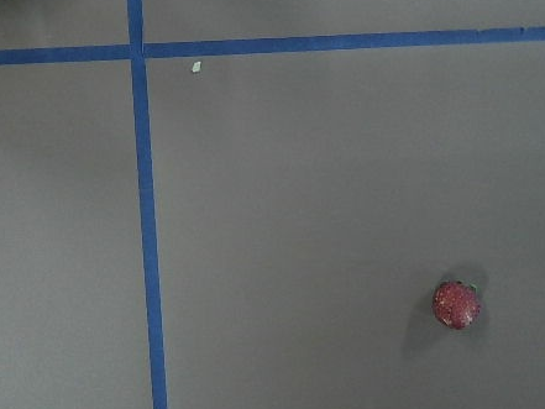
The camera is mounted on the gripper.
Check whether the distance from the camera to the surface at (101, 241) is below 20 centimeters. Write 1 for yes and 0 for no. 0
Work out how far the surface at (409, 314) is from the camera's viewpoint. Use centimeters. ~41.2 centimeters
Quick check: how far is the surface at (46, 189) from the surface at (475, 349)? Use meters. ~0.318 meters
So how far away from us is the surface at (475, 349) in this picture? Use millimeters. ~420 millimeters
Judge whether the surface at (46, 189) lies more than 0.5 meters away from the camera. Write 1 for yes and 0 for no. 0
